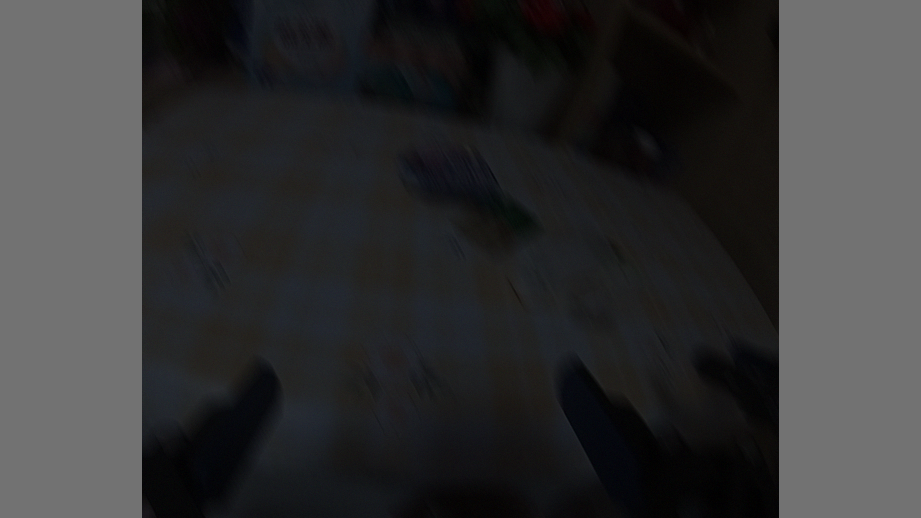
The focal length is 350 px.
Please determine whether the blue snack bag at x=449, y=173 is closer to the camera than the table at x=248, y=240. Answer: nope
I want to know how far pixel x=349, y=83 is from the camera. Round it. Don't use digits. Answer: sixty-four centimetres
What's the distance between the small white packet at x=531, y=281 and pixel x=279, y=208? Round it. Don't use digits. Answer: twenty-five centimetres
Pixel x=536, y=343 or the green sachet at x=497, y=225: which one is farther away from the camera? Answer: the green sachet at x=497, y=225
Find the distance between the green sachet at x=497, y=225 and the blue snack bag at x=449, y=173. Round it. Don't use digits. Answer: nine centimetres
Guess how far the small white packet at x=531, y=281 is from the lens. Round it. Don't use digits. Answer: thirty-one centimetres
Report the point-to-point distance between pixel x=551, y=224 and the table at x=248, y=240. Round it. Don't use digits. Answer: thirty-four centimetres
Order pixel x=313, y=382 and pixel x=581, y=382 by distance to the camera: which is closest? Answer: pixel x=581, y=382
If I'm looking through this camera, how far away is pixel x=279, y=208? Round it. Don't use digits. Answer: thirty centimetres
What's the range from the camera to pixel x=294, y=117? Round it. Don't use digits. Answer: forty-six centimetres
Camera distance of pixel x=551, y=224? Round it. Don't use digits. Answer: forty-three centimetres
